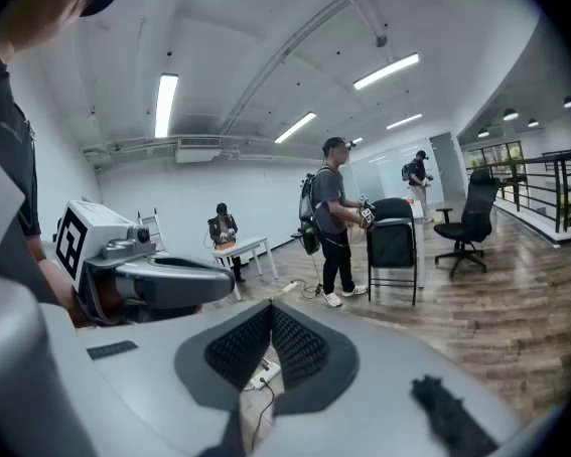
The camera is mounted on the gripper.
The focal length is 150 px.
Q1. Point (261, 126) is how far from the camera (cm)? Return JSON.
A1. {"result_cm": 364.8}

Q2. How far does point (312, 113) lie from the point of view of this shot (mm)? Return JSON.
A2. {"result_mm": 2572}

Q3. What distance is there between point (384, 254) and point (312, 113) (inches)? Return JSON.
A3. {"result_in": 111.7}

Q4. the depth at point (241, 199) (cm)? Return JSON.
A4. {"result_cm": 394.2}

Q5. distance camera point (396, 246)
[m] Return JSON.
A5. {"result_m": 1.239}

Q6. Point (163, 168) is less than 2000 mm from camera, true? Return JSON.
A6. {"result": false}

